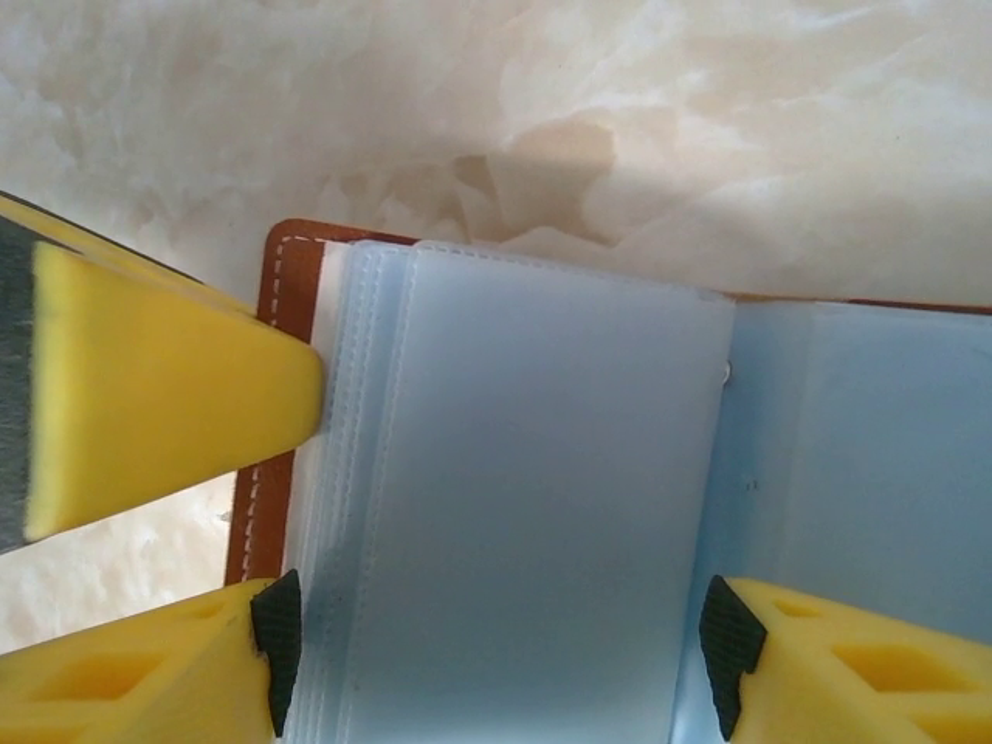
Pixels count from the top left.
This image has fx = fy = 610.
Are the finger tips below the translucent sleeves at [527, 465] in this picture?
yes

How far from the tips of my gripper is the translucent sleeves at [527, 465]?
2.2 cm

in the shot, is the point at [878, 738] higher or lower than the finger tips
lower

